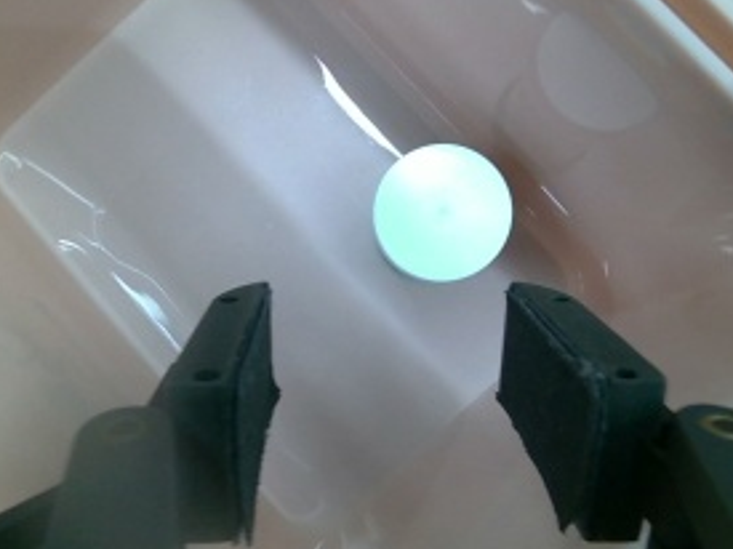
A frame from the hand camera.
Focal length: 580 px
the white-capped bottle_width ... 40 mm
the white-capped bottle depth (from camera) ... 167 mm
